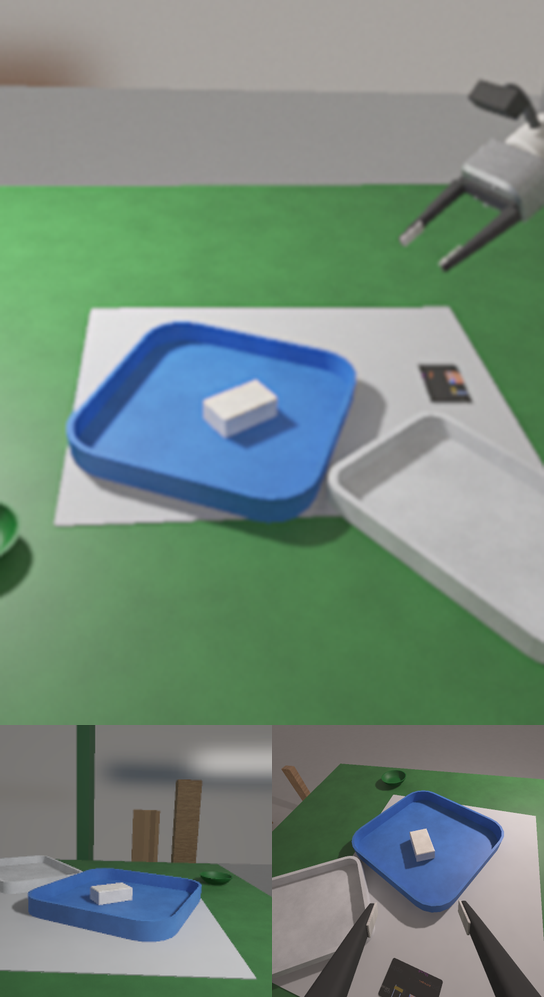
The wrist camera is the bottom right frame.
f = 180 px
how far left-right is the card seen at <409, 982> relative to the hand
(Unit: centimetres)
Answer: From here, 1.1cm to the left.
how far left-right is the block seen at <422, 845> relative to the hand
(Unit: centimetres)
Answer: From here, 1.4cm to the right.
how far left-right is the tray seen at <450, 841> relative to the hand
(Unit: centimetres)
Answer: From here, 8.4cm to the right.
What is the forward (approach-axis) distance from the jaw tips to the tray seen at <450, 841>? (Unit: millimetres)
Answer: Approximately 290mm.
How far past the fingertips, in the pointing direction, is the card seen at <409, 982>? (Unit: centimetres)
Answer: 6.2cm along the approach axis.
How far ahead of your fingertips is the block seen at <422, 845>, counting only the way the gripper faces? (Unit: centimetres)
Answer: Close to 24.9cm.
